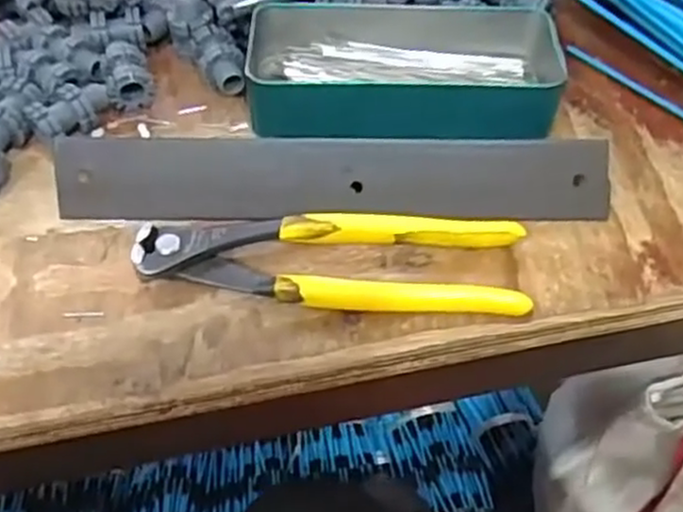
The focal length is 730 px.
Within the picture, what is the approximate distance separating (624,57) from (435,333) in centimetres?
21.7

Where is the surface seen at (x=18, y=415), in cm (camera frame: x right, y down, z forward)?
(-12.2, 6.0, 27.7)

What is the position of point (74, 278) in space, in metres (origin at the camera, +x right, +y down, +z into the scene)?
(-0.117, 0.010, 0.322)

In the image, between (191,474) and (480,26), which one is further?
(191,474)

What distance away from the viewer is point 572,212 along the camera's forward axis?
0.338 m

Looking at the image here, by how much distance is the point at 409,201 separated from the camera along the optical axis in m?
0.337

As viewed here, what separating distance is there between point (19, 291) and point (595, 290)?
248 millimetres

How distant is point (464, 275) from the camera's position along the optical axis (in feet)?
1.046

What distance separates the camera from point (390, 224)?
1.062 ft

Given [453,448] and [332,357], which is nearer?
[332,357]

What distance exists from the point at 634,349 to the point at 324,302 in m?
0.154

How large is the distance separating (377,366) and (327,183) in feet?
0.294

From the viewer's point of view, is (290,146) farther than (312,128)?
No

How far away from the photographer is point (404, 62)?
401 millimetres

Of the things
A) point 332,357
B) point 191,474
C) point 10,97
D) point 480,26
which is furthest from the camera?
point 191,474

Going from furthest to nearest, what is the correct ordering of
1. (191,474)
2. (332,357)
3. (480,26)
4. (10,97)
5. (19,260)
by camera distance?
1. (191,474)
2. (480,26)
3. (10,97)
4. (19,260)
5. (332,357)

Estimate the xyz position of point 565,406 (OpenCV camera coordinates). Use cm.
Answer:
(23.5, 15.8, 76.7)

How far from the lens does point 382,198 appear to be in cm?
33.7

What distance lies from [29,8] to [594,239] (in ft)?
1.054

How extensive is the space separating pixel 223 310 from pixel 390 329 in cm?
7.0

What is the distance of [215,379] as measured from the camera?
0.945 ft

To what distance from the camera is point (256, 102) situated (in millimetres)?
364

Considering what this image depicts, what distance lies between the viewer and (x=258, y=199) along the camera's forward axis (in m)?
0.337
